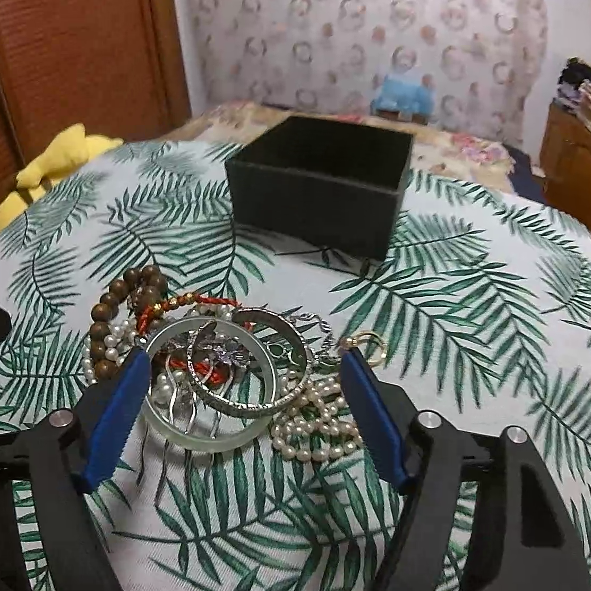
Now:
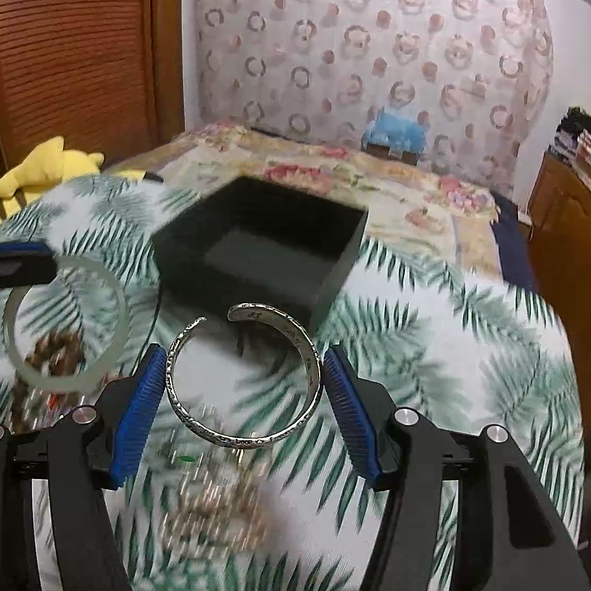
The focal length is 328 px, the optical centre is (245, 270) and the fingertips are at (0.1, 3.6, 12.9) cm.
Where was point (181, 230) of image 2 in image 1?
[249, 160]
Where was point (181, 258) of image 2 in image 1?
[262, 175]
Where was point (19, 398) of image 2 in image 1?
[99, 338]
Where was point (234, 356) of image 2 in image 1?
[322, 267]
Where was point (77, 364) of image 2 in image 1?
[161, 294]
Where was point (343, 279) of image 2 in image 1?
[401, 200]
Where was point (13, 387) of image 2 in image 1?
[88, 331]
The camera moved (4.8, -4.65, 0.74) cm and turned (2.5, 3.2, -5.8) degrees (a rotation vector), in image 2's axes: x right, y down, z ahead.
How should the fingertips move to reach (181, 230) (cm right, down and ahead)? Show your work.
Match in image 1: (249, 160)
Lens distortion: small
With the camera's turn undone = (249, 160) rotated by (-2.5, -3.2, 5.8) degrees = (241, 176)
Shift in x = 241 - 181 = 60 px
Pixels from centre = 241 - 245 = -4 px
Depth = (focal length * move right - pixels from centre * move ahead) / shift = (328 * 4.8 - (-4) * 0.74) / 60 = (1574.4 - (-2.96)) / 60 = 1577.36 / 60 = 26.3 cm
Right of the camera = (x - centre x) * depth / focal length = (181 - 245) * 26.3 / 328 = -5.1 cm
Down from the camera = (y - centre y) * depth / focal length = (230 - 270) * 26.3 / 328 = -3.2 cm
From the fingertips = (right, down, depth) - fingertips = (-5.1, -3.2, 26.3) - (0.1, 3.6, 12.9) = (-5.2, -6.8, 13.4) cm
Between the fingers? no
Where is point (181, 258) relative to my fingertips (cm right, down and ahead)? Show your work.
Match in image 1: (262, 175)
Lens distortion: small
With the camera's turn undone = (262, 175) rotated by (-2.5, -3.2, 5.8) degrees = (252, 192)
Shift in x = 252 - 181 = 71 px
Pixels from centre = 252 - 245 = 7 px
Depth = (focal length * move right - pixels from centre * move ahead) / shift = (328 * 4.8 - 7 * 0.74) / 71 = (1574.4 - 5.18) / 71 = 1569.22 / 71 = 22.1 cm
Right of the camera = (x - centre x) * depth / focal length = (181 - 245) * 22.1 / 328 = -4.3 cm
Down from the camera = (y - centre y) * depth / focal length = (258 - 270) * 22.1 / 328 = -0.8 cm
From the fingertips = (right, down, depth) - fingertips = (-4.3, -0.8, 22.1) - (0.1, 3.6, 12.9) = (-4.4, -4.4, 9.2) cm
Between the fingers? no
